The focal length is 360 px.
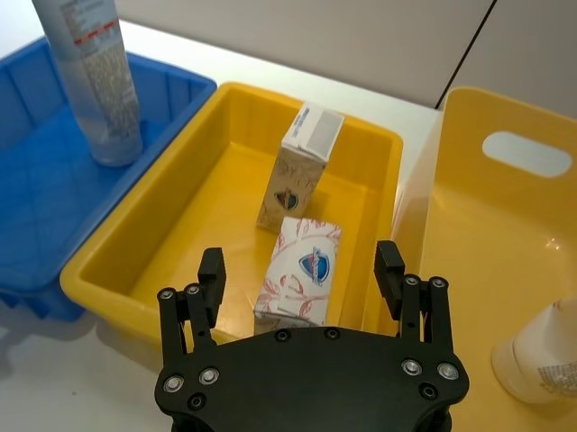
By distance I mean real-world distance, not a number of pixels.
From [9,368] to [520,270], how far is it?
426 mm

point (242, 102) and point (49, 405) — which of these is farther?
point (242, 102)

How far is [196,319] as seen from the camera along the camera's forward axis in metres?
0.139

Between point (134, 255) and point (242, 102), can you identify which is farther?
point (242, 102)

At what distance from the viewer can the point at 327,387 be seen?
103 mm

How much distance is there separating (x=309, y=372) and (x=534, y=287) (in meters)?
0.320

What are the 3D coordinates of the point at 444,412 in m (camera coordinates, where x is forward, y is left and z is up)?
(0.102, -0.045, -0.058)

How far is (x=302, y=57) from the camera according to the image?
19.70 inches

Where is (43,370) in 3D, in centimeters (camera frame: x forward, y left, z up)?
(22.9, 16.2, -10.2)

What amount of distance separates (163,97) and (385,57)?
292 millimetres

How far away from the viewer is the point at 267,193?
288 millimetres

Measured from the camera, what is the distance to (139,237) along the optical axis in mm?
255

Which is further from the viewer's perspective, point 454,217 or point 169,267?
point 454,217

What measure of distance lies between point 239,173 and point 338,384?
11.27 inches

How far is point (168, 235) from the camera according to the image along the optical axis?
30.2 cm

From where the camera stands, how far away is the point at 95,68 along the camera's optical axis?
0.242 meters

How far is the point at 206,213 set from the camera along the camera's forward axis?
1.070 ft

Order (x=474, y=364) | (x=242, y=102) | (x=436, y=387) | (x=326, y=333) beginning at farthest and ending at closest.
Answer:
(x=242, y=102) > (x=474, y=364) > (x=326, y=333) > (x=436, y=387)

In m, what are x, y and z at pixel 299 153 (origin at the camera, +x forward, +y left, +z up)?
(0.246, -0.006, 0.042)

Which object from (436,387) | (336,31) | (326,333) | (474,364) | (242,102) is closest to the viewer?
(436,387)

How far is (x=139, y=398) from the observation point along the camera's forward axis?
0.749 ft

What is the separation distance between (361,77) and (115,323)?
44.5 centimetres

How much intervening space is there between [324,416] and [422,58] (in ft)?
1.556
